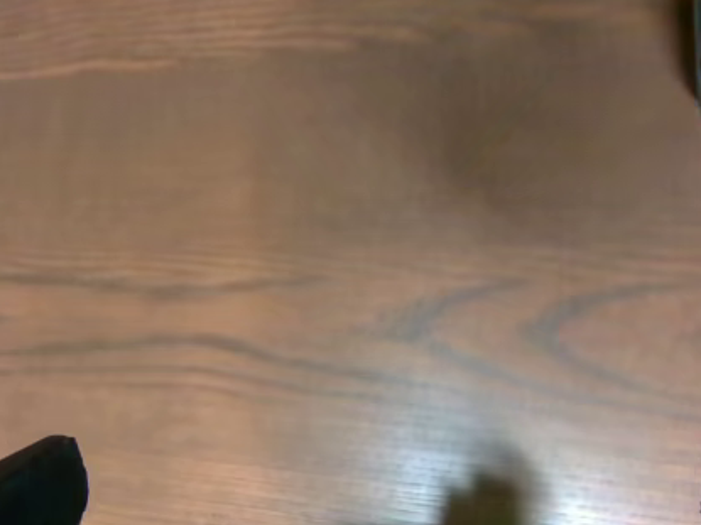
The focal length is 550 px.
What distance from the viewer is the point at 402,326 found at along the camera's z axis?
0.402 m

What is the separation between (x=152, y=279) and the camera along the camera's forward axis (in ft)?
1.501

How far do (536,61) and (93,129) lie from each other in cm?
37.3

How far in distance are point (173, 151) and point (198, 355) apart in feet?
0.567

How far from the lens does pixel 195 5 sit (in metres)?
0.473

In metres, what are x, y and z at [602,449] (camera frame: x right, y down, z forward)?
(0.167, 0.125, 0.361)

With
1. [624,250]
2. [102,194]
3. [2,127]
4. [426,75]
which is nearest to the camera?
[624,250]

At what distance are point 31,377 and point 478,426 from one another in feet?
1.267

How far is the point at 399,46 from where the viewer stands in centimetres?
42.3

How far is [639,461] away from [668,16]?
0.986 ft

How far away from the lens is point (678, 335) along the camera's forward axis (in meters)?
0.356

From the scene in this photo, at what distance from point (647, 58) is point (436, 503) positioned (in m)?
0.342

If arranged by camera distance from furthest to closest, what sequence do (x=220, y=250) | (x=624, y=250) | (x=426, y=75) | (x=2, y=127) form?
(x=2, y=127) → (x=220, y=250) → (x=426, y=75) → (x=624, y=250)

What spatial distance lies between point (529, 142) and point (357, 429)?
0.242 m

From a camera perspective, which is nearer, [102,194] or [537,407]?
[537,407]

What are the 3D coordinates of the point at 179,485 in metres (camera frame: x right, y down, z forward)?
(-0.137, 0.179, 0.434)

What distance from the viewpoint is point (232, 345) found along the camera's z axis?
0.434 meters

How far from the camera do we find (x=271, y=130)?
17.45 inches

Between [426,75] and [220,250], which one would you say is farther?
[220,250]

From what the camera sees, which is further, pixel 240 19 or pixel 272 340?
pixel 240 19

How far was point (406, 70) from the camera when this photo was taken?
42.0 cm

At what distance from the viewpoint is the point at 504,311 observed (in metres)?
0.385

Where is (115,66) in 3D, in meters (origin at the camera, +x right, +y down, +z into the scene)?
(-0.209, -0.174, 0.487)
